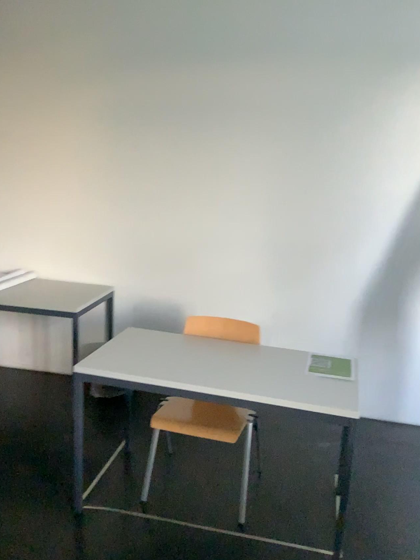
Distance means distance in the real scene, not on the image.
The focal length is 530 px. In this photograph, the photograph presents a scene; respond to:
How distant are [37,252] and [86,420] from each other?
1.35 metres

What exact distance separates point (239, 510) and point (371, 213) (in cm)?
189

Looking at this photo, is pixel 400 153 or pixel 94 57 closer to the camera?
pixel 400 153

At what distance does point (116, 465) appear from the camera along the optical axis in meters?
2.81

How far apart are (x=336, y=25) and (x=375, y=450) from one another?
2.51 m

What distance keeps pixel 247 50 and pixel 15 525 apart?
2855 mm

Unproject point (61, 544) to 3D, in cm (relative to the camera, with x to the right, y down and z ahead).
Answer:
(-63, 112, 223)

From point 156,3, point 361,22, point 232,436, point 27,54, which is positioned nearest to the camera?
point 232,436

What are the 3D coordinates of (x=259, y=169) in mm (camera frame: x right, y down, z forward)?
(316, -705, 3341)

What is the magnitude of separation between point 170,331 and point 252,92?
5.45 ft

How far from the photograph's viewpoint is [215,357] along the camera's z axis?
8.26ft

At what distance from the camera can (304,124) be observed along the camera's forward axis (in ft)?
10.6

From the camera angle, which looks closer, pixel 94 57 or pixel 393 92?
pixel 393 92

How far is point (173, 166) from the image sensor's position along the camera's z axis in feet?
11.3

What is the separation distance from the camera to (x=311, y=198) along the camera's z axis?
10.9 ft

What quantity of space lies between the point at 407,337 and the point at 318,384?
136 cm

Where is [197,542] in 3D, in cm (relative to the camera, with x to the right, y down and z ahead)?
(-5, 114, 229)

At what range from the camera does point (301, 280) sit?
135 inches

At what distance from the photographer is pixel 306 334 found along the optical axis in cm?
350

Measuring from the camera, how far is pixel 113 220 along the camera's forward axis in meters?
3.61

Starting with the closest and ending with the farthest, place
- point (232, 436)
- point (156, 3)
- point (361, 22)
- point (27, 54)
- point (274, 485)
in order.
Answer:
point (232, 436) → point (274, 485) → point (361, 22) → point (156, 3) → point (27, 54)

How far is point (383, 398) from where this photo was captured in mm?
3484

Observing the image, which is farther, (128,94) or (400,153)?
(128,94)
